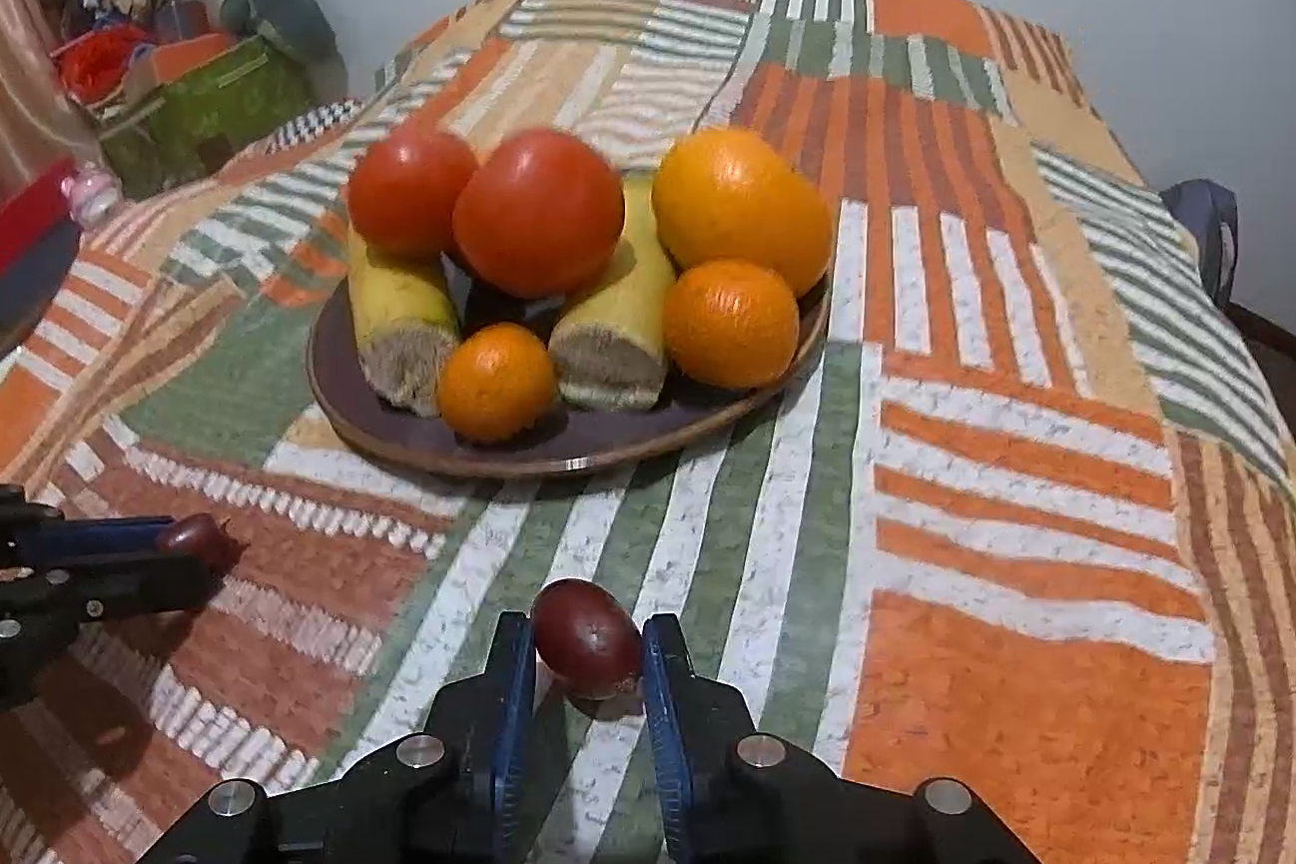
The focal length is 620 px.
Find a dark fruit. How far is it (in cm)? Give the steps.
Position in the image: (585, 636)
Endpoints: (547, 586), (626, 691)
Span in the image = √((626 - 547)² + (691 - 586)²) = 131 px
Real span ≈ 2.7 cm
Distance = focal length × real span / span in the image = 620 × 2.7 / 131 = 12.8 cm
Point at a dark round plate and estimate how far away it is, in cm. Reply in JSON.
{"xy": [574, 438], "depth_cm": 17.0}
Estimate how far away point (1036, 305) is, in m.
0.189
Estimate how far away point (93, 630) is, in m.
0.157
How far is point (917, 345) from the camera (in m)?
0.182
